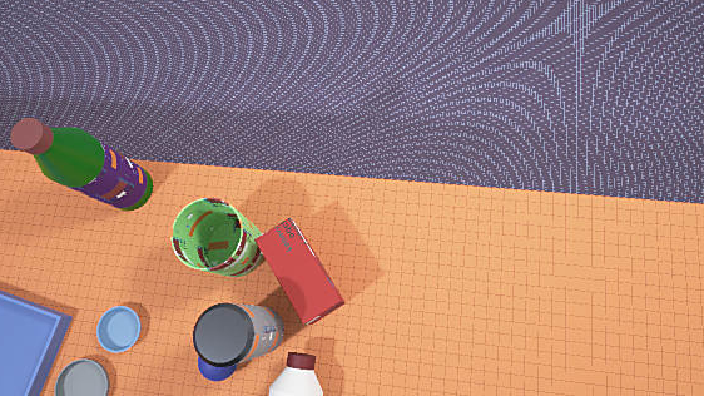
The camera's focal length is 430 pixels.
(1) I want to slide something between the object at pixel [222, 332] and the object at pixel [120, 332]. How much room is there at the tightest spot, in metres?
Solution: 0.11 m
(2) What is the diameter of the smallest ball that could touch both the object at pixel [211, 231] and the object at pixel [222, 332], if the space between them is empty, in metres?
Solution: 0.04 m
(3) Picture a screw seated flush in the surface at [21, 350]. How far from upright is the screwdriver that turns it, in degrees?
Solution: 0°
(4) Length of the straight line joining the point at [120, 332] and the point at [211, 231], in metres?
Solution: 0.16 m
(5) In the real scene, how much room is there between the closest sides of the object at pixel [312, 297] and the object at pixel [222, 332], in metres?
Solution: 0.03 m
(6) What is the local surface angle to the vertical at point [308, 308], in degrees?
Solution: 90°
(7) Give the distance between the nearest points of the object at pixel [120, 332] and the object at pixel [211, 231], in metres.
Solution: 0.10 m
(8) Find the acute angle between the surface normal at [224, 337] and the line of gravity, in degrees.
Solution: 0°
